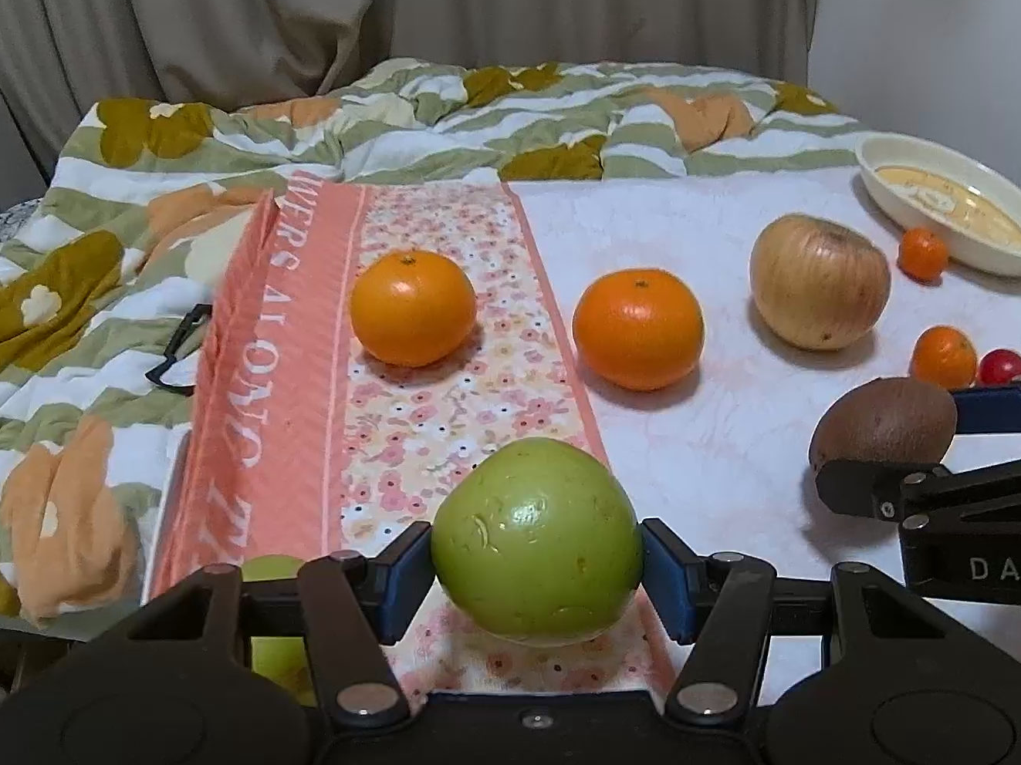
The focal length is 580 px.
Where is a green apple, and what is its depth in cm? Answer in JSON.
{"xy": [537, 548], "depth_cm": 12.2}
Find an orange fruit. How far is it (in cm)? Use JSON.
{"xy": [636, 319], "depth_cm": 23.2}
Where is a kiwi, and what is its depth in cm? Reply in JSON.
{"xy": [902, 419], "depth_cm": 17.0}
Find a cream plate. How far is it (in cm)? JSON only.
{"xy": [880, 148], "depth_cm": 40.5}
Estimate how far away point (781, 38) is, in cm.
123.2
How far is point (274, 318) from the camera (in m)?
0.30
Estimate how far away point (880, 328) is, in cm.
28.1
